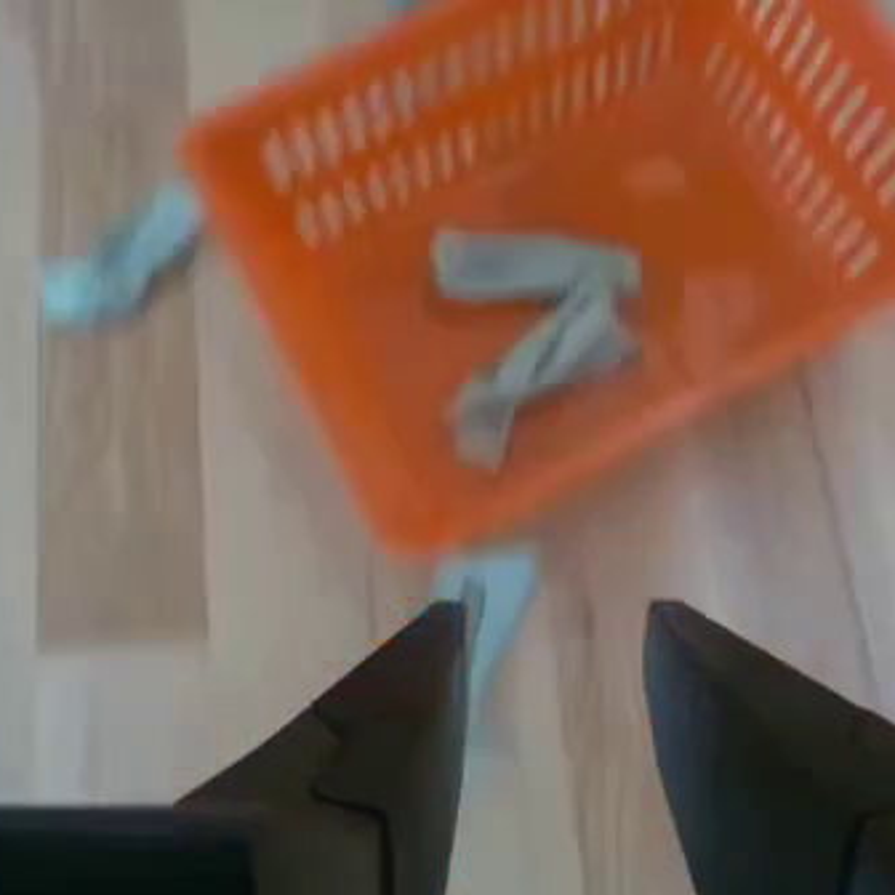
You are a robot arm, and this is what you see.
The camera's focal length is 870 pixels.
**how much the gripper must go left-right, up-down and front-back for touching the orange bin near <728, 134>, in cm? A rough figure will do.**
right: 6, then up: 6, then forward: 17

